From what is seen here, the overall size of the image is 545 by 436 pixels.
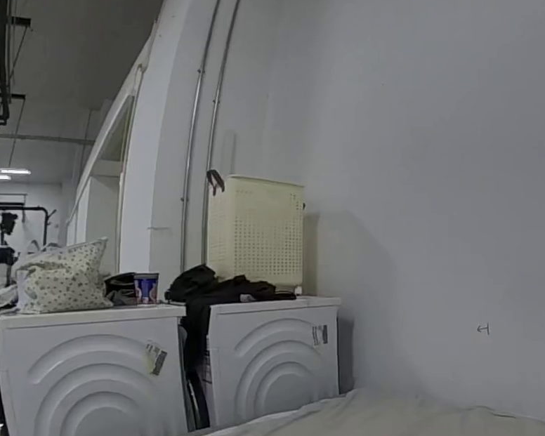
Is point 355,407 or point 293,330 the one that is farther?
point 293,330

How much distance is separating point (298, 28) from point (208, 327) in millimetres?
1949

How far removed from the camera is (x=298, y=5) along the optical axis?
247.9 centimetres

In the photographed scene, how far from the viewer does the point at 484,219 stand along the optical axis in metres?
1.184

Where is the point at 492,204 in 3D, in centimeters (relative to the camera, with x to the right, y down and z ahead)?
(70.4, -6.7, 116.7)

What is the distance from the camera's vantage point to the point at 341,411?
1.100m

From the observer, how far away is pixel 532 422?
819 mm

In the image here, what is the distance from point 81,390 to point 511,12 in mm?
1846

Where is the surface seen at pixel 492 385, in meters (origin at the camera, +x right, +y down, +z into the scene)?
(0.691, 0.533, 1.056)

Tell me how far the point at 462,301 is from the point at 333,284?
2.247 ft

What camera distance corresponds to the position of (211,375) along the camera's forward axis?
1.221 meters

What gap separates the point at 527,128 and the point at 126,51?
5.734 meters

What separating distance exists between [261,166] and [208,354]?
4.772 ft

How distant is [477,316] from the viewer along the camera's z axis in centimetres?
115.0

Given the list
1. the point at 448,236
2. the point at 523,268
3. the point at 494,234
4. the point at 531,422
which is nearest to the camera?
the point at 531,422

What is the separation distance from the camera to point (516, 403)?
38.16 inches

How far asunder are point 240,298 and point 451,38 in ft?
4.155

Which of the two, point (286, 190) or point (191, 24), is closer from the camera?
point (286, 190)

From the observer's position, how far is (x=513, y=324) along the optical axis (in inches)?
40.67

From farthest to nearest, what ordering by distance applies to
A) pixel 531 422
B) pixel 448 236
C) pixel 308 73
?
pixel 308 73 → pixel 448 236 → pixel 531 422

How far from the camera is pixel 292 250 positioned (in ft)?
5.821

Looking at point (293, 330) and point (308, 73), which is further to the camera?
point (308, 73)

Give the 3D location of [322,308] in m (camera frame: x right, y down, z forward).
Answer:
(0.189, 0.348, 1.516)
